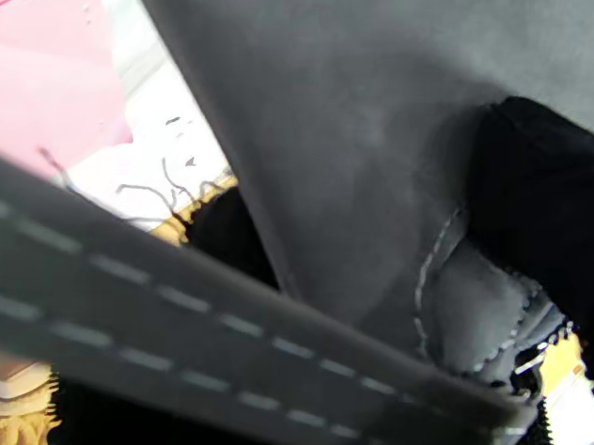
### Camera distance of the spot at x=56, y=69?
23.9 centimeters

### depth of the spot at x=159, y=57
28.2 centimeters

### Distance of the spot at x=412, y=21 from the lens?
10.1 centimeters

